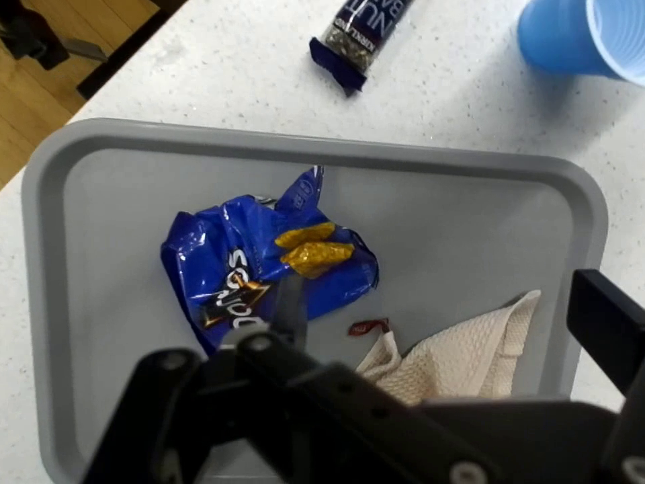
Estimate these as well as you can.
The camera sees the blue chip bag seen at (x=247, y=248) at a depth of 0.309 m.
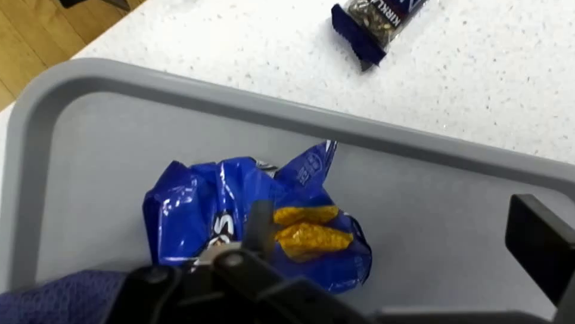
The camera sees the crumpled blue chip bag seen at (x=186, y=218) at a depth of 0.248 m.
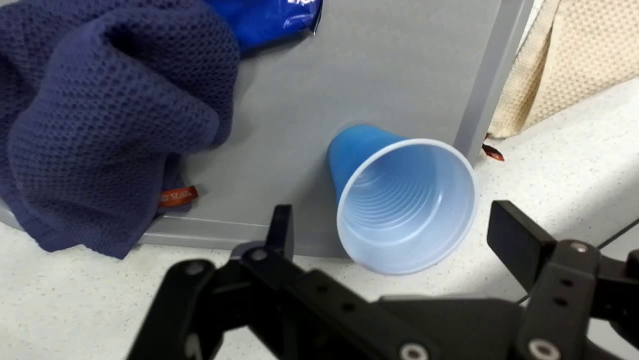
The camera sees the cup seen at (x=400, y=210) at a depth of 0.285 m.
